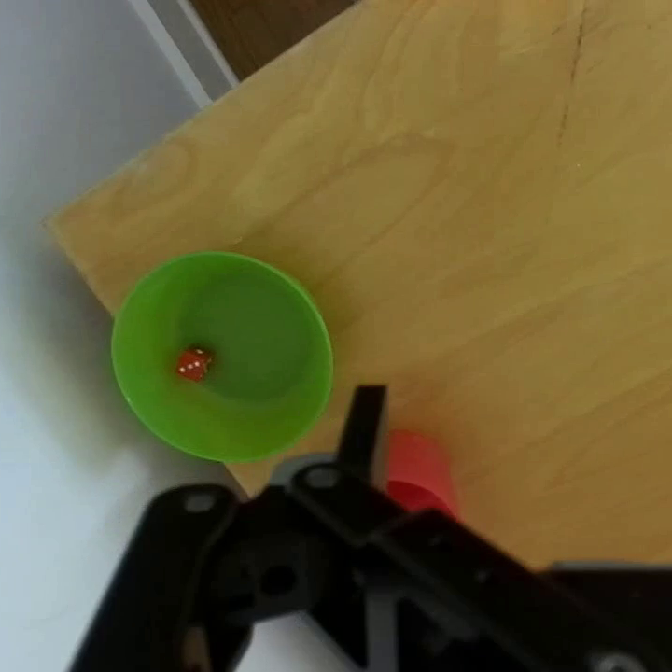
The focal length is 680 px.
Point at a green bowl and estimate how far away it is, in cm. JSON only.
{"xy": [256, 336], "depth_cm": 41.1}
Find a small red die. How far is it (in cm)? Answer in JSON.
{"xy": [192, 364], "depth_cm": 40.6}
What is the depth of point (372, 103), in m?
0.372
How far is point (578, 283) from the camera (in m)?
0.399
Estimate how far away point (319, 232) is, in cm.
39.3
